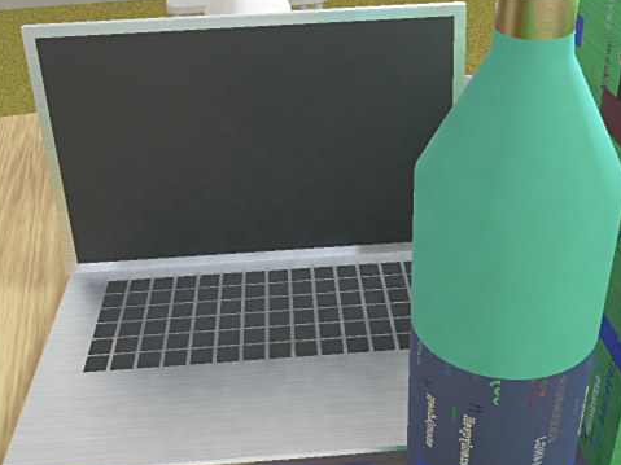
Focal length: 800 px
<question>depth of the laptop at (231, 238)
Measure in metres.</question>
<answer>approx. 0.67 m</answer>
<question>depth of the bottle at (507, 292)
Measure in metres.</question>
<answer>approx. 0.32 m</answer>
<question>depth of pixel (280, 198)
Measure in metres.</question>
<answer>approx. 0.66 m</answer>
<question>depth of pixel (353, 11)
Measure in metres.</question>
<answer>approx. 0.61 m</answer>
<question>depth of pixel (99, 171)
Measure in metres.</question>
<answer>approx. 0.65 m</answer>
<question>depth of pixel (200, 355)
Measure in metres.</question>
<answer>approx. 0.58 m</answer>
